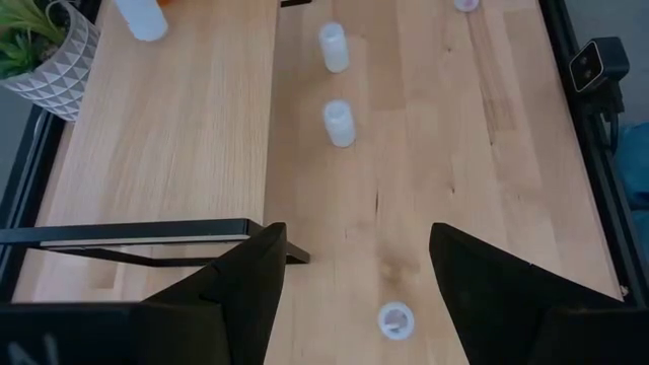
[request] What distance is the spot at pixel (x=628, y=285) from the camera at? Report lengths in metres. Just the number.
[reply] 0.319
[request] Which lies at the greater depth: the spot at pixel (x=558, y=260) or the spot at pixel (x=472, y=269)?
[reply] spot at pixel (x=558, y=260)
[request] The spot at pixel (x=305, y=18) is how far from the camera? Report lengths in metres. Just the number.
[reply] 0.500
